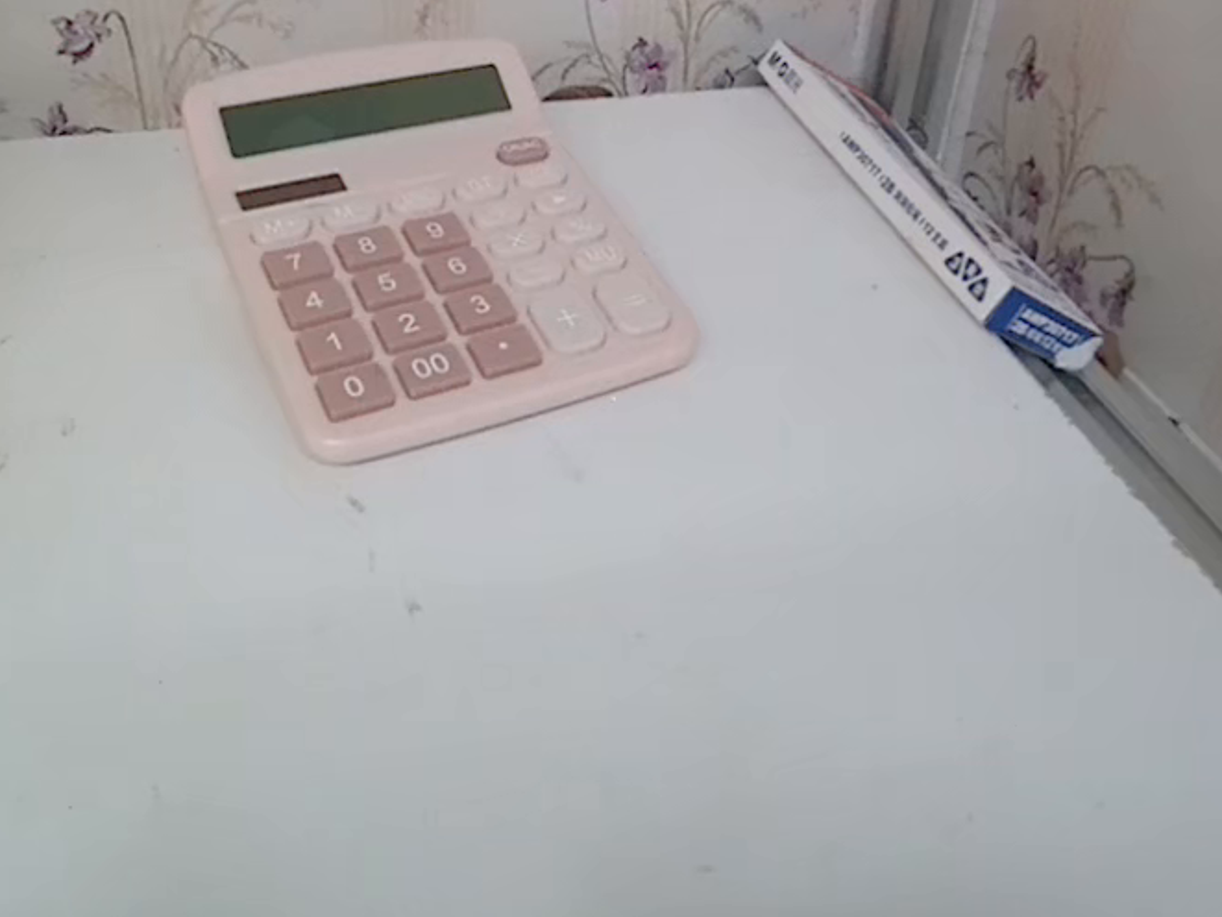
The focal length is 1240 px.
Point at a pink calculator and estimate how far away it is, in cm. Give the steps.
Position in the image: (450, 287)
Edges: (238, 286), (590, 183)
Size in the image = √((590 - 238)² + (286 - 183)²) = 367 px
Real size ≈ 11.6 cm
Distance = focal length × real size / size in the image = 1240 × 11.6 / 367 = 39.2 cm
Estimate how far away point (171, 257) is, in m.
0.40
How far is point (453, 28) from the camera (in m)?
0.52
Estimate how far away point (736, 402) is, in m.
0.35
